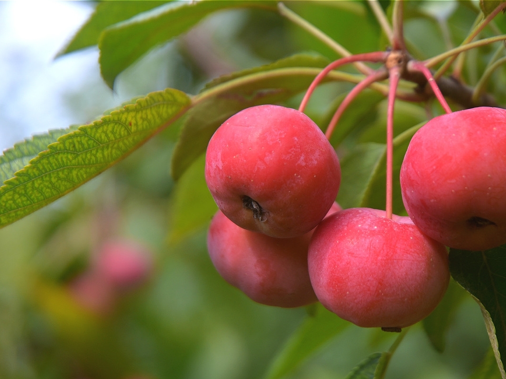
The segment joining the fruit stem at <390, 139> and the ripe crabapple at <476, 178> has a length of 3.1 cm.
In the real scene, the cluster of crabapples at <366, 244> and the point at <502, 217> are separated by 2.8 cm, point to point.
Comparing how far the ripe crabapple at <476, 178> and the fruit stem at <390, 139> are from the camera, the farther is the fruit stem.
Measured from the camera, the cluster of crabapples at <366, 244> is 14.4 cm away.
